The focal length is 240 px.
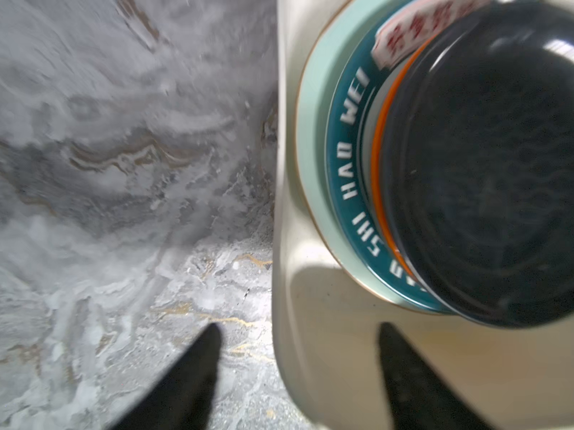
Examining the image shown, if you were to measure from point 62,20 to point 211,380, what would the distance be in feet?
0.682

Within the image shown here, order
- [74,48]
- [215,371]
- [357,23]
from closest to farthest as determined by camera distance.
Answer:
[215,371] → [357,23] → [74,48]

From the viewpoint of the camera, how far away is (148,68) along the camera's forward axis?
0.504 feet

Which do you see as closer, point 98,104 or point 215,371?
point 215,371

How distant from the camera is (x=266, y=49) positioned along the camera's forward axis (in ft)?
0.501

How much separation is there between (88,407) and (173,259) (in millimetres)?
108

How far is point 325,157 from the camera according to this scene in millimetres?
128

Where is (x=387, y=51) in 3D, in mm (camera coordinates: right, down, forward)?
(54, -82, 121)

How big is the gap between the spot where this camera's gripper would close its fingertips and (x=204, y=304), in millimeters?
95

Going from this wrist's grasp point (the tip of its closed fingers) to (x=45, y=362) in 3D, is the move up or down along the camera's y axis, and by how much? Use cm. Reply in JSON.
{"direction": "down", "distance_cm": 4.3}

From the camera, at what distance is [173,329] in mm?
171

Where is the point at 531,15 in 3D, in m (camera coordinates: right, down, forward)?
(0.115, -0.087, 0.101)

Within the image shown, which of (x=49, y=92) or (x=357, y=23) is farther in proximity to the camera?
(x=49, y=92)

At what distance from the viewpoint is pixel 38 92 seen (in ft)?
0.505

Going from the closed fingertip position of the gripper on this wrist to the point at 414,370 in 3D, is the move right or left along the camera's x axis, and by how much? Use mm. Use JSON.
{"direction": "right", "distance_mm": 31}

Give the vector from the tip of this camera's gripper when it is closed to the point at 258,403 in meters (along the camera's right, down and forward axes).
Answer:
(-0.025, 0.077, 0.081)

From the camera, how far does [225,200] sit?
163 millimetres

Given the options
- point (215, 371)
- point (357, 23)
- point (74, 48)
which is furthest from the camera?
point (74, 48)

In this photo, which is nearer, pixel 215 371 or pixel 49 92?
pixel 215 371

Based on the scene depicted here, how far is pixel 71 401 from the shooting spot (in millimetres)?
174

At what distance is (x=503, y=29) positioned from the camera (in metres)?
0.103

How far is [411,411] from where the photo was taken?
2.80 inches

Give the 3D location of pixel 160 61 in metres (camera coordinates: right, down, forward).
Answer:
(-0.079, -0.091, 0.153)

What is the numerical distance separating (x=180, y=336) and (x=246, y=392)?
59 millimetres

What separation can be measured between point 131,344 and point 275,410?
0.107m

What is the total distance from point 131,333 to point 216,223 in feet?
0.289

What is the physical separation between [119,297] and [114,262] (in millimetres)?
22
